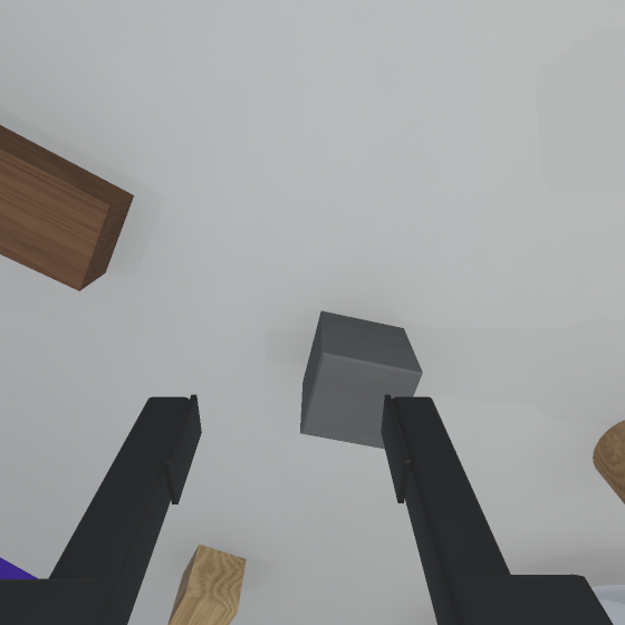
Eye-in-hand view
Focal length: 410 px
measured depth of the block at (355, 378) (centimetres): 14.6
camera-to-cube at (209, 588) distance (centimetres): 21.9
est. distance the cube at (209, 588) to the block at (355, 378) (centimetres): 15.9
